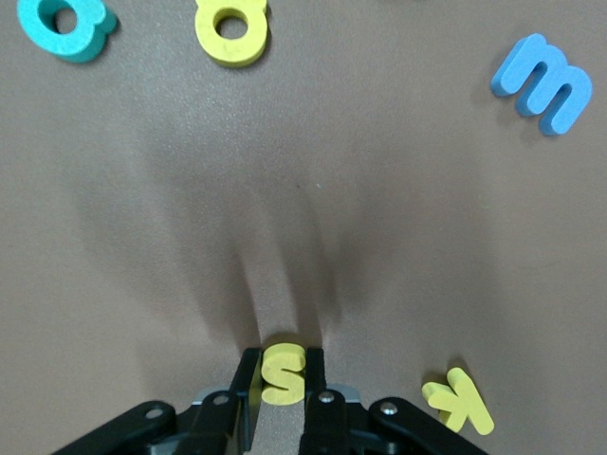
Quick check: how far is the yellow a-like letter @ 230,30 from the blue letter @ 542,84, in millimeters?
about 121 millimeters
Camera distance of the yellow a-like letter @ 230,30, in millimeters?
about 134 millimeters
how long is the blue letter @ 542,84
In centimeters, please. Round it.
about 4 centimeters
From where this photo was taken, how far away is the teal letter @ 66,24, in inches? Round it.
about 5 inches
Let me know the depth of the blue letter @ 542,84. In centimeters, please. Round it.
about 14 centimeters
